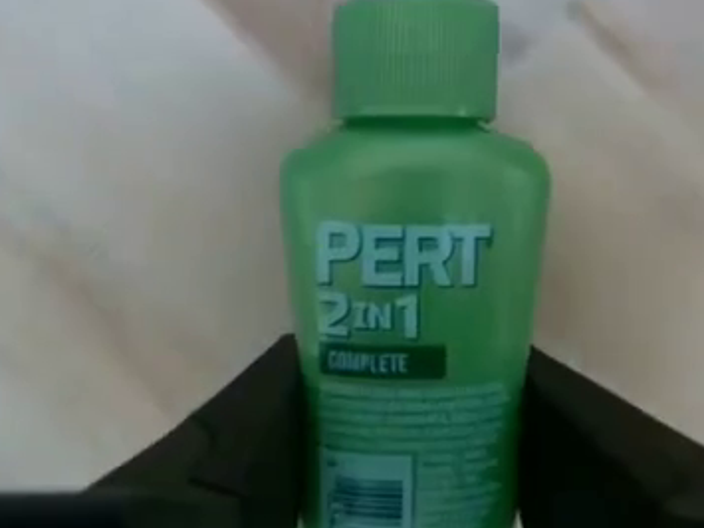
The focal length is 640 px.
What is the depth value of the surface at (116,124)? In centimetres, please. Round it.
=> 10 cm
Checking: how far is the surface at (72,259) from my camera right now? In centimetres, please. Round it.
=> 11 cm
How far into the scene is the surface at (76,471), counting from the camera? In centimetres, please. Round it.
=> 12 cm
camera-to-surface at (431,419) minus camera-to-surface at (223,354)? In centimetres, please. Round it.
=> -3 cm
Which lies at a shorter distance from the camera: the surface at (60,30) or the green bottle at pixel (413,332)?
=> the green bottle at pixel (413,332)
